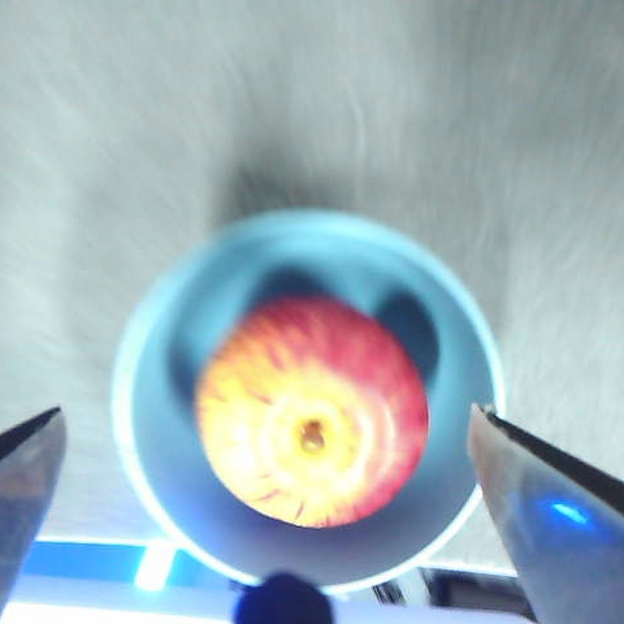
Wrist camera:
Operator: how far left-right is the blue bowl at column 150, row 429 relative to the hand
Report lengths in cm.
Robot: 4.3 cm to the left
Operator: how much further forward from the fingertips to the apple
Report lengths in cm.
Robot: 4.1 cm
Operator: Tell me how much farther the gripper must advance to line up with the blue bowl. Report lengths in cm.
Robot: 5.8 cm
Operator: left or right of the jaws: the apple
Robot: Right
